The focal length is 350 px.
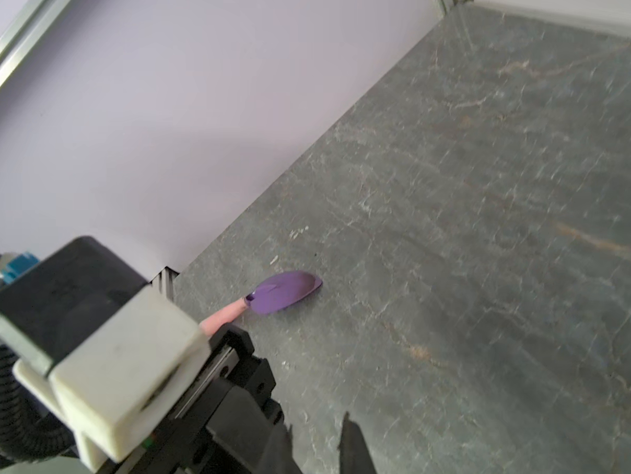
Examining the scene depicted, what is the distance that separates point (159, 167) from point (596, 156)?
1.974 feet

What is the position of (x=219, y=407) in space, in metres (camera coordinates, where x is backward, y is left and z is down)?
(-0.145, 0.040, 0.066)

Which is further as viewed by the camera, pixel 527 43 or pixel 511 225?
pixel 527 43

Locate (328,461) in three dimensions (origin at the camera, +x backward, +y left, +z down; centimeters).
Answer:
(-34.1, -1.3, 20.6)

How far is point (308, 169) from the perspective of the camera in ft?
2.006

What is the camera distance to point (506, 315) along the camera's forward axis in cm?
31.3

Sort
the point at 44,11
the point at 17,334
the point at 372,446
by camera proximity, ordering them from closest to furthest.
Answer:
the point at 17,334
the point at 372,446
the point at 44,11

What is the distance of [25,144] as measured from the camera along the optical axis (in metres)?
0.532

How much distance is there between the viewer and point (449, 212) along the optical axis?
0.401 meters

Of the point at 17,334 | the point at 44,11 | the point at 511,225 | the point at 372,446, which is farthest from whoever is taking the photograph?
the point at 44,11

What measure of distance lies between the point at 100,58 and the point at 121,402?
571 mm

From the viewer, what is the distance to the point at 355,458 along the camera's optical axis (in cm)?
7.6

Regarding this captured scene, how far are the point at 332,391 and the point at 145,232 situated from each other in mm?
475

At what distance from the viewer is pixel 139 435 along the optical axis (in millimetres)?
93

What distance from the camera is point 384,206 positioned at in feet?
1.523

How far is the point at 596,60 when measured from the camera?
389mm

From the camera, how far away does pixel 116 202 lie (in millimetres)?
619

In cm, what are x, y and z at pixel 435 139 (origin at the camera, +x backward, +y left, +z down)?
(-47.1, -15.9, -12.0)

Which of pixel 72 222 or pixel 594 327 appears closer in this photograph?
pixel 594 327

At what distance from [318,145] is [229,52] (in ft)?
0.651

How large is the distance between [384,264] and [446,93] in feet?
0.841

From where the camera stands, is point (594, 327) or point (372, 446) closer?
point (594, 327)

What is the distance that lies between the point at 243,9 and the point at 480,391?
55.7cm
